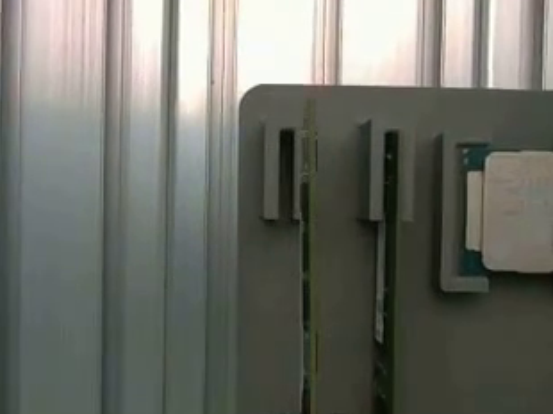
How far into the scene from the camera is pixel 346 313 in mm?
259

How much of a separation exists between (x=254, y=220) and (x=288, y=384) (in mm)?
62

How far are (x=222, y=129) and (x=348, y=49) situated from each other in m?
0.06

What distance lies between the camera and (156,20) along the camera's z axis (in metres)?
0.27

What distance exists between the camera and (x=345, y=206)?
25.9 cm

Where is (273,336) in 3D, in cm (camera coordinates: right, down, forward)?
(-0.1, 4.8, 25.7)

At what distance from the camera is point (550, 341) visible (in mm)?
263

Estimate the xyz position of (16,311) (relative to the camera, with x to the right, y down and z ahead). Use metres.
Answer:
(-0.099, 0.040, 0.266)

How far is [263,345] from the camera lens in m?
0.26

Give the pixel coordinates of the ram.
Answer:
[307,284]

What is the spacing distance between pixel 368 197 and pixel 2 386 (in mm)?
156

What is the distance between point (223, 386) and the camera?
0.27 metres

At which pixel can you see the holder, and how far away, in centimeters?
[507,373], 26.2 centimeters

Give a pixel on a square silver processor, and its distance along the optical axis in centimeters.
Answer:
(534, 213), 25.0 centimeters

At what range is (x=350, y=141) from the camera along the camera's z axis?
0.854 ft

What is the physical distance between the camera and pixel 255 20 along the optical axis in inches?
10.64

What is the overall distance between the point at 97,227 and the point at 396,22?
13.9 cm
